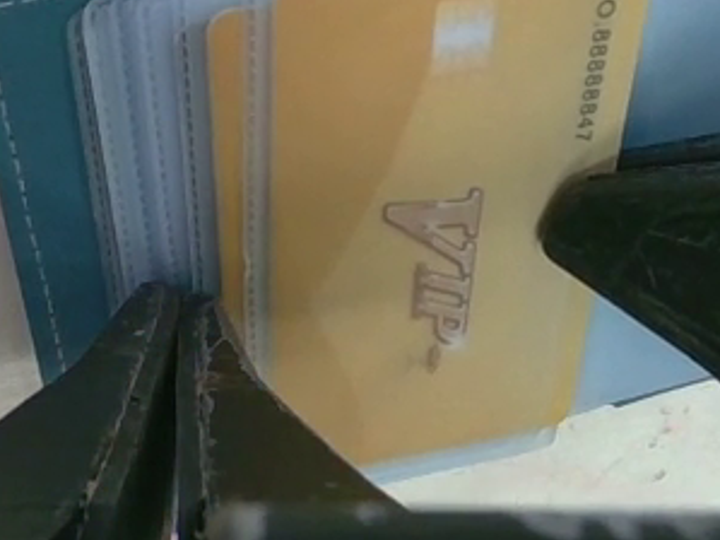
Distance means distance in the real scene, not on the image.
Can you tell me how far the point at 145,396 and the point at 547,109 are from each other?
0.076 metres

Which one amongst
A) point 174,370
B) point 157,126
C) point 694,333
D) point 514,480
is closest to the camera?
point 174,370

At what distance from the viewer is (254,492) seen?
7.8cm

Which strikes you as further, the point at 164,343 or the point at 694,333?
the point at 694,333

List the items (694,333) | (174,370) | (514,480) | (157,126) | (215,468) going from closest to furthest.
(215,468), (174,370), (157,126), (694,333), (514,480)

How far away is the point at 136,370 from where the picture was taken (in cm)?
10.6

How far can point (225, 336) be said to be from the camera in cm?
12.1

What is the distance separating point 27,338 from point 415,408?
0.062 metres

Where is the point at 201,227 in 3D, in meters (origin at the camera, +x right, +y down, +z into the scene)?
(-0.022, -0.006, 0.142)

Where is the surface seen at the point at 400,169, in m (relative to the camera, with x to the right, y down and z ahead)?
(0.005, -0.014, 0.146)

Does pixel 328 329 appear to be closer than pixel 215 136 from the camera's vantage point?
No

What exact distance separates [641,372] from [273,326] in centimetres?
7.5

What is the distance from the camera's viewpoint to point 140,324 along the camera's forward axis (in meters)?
0.122

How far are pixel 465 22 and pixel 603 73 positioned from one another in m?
0.023

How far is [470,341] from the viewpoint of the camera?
0.167m

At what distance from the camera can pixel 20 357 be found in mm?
153

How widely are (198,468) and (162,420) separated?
0.022 meters

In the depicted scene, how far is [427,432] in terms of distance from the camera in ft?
0.573

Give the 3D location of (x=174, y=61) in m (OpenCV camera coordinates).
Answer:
(-0.023, -0.026, 0.128)

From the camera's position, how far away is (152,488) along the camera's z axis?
0.079 m

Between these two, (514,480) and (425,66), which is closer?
(425,66)

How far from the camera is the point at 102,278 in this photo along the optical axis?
14.5 centimetres
